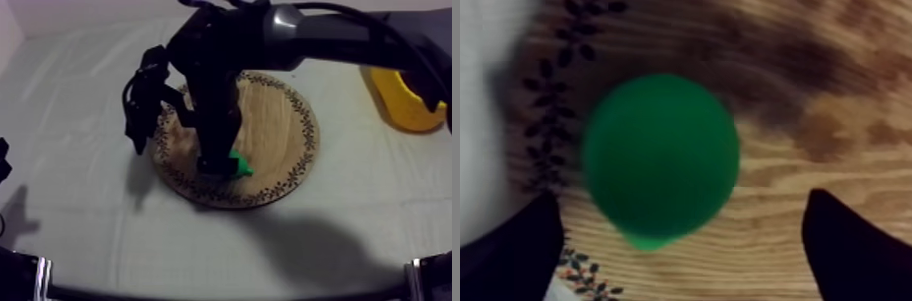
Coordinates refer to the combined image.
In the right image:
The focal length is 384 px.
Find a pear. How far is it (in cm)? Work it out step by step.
Pixel: (661, 155)
Edges: (605, 97), (714, 214)
Size in pixels = sqrt((714 - 605)**2 + (214 - 97)**2) = 160 px
Actual size ~ 5.9 cm
Distance from the camera = focal length * actual size / size in pixels = 384 * 5.9 / 160 = 14.2 cm
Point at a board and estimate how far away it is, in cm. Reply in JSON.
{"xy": [849, 64], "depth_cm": 18.1}
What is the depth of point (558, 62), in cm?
15.2
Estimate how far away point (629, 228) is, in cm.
13.9
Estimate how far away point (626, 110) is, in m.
0.130
